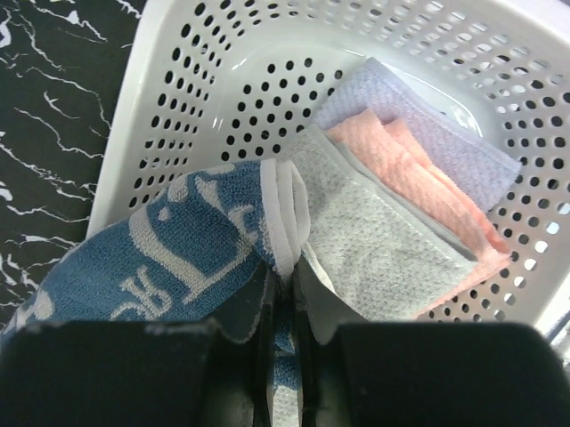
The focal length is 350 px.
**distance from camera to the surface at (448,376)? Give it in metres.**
0.031

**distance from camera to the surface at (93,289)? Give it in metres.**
0.159

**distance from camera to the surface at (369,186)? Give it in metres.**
0.189

